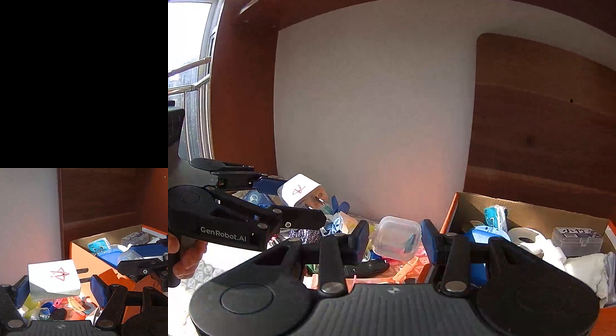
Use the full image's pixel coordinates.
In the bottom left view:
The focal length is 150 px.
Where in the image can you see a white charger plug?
[53, 276]

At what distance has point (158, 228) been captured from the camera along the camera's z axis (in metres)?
0.44

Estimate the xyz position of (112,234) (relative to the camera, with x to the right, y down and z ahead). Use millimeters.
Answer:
(72, -41, 376)

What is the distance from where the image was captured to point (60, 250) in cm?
35.2

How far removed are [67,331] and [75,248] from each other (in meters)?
0.24

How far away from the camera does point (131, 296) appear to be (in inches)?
3.84

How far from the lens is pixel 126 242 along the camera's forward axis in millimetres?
369

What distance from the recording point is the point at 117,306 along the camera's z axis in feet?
0.27

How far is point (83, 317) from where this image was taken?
260mm

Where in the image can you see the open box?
[84, 253]

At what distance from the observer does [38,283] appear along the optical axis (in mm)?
125

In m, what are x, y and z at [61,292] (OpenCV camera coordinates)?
(-0.018, 0.033, 0.123)

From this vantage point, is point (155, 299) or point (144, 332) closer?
point (144, 332)

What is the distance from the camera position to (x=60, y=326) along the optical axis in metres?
0.06

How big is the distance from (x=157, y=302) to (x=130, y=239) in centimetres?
30.7

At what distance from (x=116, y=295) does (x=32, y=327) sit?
0.06 m

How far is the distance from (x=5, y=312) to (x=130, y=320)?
0.06 metres
